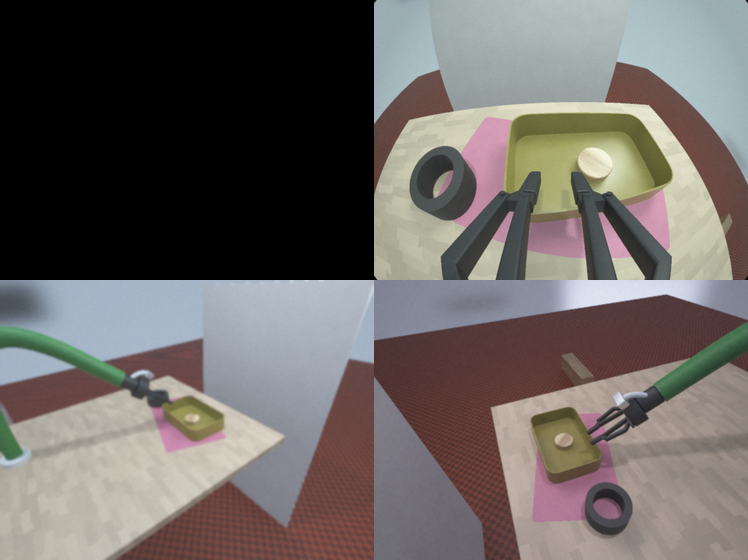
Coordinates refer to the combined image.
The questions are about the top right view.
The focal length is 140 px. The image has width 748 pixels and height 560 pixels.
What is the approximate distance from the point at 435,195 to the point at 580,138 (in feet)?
0.981

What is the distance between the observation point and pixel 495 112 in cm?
32.6

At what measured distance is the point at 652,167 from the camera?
23.4 cm

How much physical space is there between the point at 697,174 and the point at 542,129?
1.331ft

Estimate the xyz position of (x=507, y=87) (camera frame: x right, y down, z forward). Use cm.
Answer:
(-25.2, -24.6, 61.5)

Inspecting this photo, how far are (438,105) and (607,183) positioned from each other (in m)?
2.820

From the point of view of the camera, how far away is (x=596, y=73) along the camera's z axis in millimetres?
640

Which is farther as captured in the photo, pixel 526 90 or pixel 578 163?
pixel 526 90

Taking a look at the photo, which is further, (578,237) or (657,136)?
(657,136)

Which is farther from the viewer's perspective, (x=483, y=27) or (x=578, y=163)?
(x=483, y=27)

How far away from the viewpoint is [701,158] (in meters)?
1.567

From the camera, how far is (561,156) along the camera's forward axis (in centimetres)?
25.2

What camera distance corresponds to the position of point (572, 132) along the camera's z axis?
294 millimetres

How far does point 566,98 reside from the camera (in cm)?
72.6

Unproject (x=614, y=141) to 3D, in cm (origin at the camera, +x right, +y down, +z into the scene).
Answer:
(11.3, 0.3, 29.1)

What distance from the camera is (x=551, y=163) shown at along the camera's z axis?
0.792 ft

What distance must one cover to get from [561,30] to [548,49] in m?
0.097
